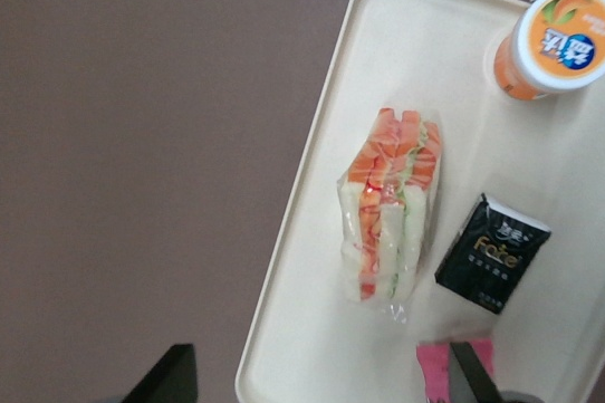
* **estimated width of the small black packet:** 52 millimeters
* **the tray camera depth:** 364 millimeters
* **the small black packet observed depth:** 301 millimeters
